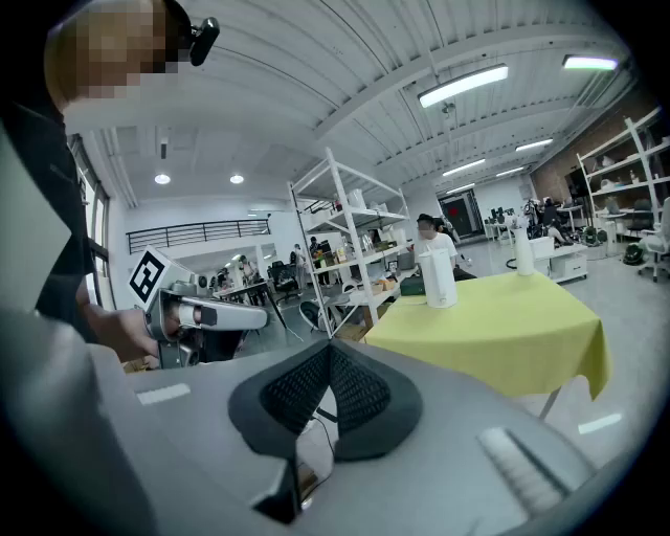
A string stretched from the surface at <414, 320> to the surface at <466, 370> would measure 0.9 feet.
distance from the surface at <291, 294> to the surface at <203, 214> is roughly 15.2 feet
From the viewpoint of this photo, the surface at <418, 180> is 14.5 feet away.
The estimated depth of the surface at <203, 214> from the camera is 16.1 feet.
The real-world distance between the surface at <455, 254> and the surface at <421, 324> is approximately 5.5 feet.
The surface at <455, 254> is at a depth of 5.5 feet.
